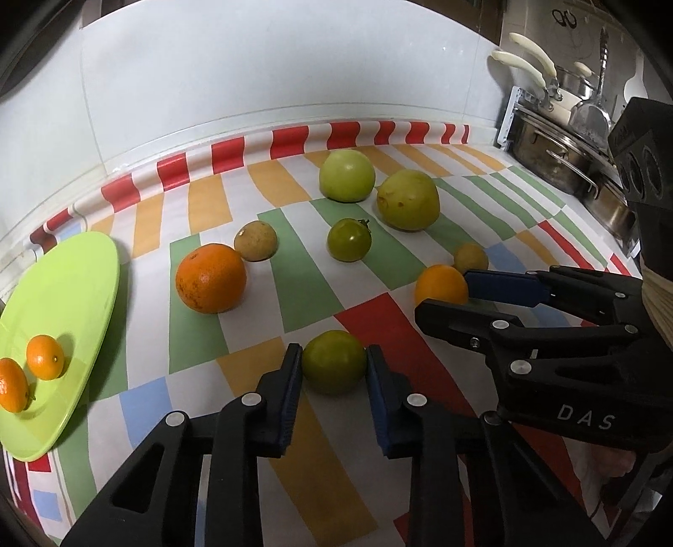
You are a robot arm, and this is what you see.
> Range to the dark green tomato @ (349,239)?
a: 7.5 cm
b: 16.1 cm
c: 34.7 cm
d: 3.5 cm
b
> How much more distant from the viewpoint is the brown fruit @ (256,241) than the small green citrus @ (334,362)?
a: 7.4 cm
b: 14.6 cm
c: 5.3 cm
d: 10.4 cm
c
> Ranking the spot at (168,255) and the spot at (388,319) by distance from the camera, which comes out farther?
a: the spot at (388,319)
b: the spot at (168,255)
b
